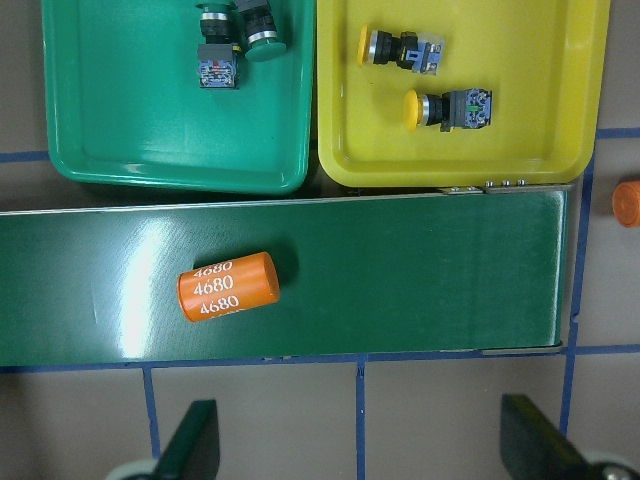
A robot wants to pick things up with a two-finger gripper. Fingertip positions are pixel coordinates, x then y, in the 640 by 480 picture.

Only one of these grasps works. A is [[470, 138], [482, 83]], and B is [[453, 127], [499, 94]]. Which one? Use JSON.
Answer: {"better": "A", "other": "finger_hits_object"}

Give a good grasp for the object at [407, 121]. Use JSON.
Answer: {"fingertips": [[444, 81], [444, 141]]}

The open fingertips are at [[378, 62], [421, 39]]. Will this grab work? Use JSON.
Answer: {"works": false, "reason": "too_narrow"}

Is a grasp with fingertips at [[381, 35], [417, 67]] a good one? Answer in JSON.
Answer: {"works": false, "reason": "too_narrow"}

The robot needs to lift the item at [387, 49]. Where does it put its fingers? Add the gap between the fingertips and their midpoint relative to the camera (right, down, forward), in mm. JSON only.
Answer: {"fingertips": [[391, 80], [402, 20]], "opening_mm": 55, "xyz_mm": [72, -182, 447]}

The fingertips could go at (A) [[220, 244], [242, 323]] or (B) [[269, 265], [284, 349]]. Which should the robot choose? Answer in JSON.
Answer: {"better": "A", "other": "finger_hits_object"}

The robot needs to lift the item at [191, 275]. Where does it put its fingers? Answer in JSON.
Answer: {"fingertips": [[218, 250], [240, 318]]}

